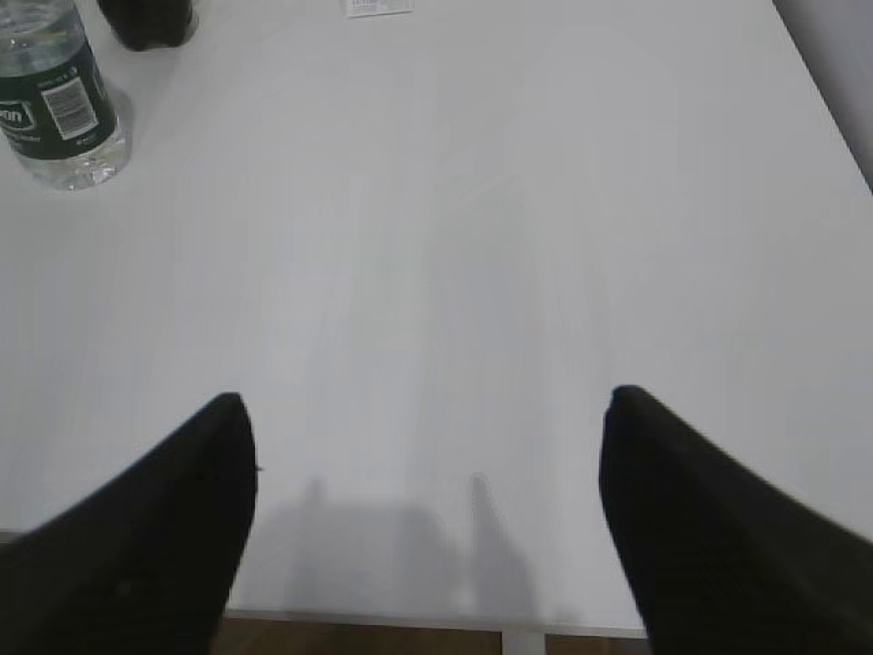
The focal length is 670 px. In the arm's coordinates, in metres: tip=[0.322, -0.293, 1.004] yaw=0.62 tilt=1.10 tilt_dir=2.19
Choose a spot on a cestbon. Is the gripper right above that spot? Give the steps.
Cestbon: at (55, 96)
Where the gripper would land: (434, 647)
Offset right in the image ≈ -0.174 m
Offset up in the image ≈ 0.224 m
Image right, in the arm's axes = (cos(yaw), sin(yaw)) = (cos(0.62), sin(0.62)) = (0.814, 0.581)
Image up, in the arm's axes = (-sin(yaw), cos(yaw)) = (-0.581, 0.814)
Move = offset right * image right + offset up * image up = -0.174 * (0.814, 0.581) + 0.224 * (-0.581, 0.814) = (-0.272, 0.081) m
Target = tip + move = (0.322, -0.293) + (-0.272, 0.081) = (0.050, -0.212) m
Length of the move = sqrt((-0.272)^2 + 0.081^2) = 0.284 m
Lined up (within 0.02 m)? 0.284 >= 0.02, so no
